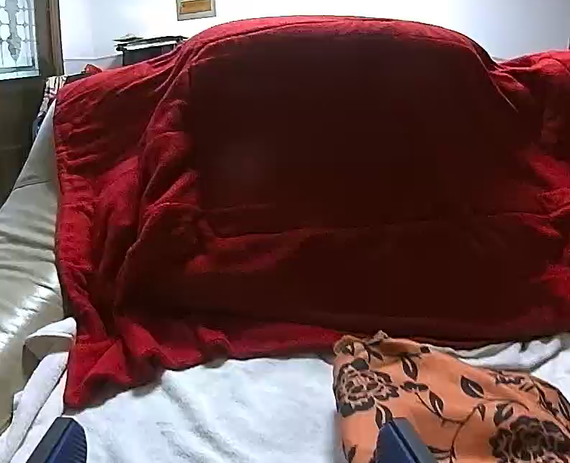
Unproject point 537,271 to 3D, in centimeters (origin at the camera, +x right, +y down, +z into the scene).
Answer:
(38.7, 4.5, 59.8)

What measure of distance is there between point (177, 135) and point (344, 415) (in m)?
0.49

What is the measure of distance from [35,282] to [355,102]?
0.56 meters

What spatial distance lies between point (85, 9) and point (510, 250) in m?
4.67

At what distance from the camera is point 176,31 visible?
3982 mm

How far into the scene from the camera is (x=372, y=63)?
27.70 inches

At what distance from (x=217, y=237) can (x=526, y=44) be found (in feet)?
14.35

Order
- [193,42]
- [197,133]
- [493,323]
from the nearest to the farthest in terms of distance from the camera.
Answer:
[493,323] < [197,133] < [193,42]

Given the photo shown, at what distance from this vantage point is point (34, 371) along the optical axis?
1.461 feet

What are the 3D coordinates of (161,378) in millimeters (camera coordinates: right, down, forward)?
(-143, 170, 482)

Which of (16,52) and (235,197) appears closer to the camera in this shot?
(235,197)

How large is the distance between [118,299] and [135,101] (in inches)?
16.40

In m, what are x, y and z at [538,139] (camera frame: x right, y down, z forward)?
(0.473, -0.188, 0.720)

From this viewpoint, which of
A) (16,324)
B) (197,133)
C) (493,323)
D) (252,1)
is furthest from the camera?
(252,1)

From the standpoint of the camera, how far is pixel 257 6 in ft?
12.70

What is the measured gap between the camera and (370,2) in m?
3.77

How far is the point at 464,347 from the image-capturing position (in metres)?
0.55

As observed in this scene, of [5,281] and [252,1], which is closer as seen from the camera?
[5,281]

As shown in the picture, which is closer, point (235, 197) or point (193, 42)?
point (235, 197)

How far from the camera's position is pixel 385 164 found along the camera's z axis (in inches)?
25.84

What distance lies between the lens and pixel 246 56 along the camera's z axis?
0.72 meters

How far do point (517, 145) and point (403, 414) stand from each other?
0.57 metres

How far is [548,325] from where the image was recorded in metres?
0.56
